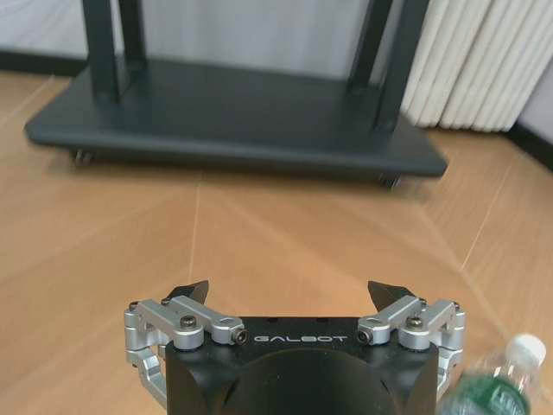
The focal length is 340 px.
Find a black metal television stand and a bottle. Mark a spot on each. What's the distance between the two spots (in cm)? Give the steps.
Black metal television stand: at (133, 107), depth ≈ 54.7 cm
Bottle: at (499, 386), depth ≈ 27.3 cm
Difference across the image ≈ 51.7 cm
Depth difference = 54.7 - 27.3 = 27.4 cm
Distance = √(difference across the image² + depth difference²) = √(51.7² + 27.4²) = 58.5 cm
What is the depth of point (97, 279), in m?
0.377
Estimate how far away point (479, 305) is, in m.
0.425
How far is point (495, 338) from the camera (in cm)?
38.7
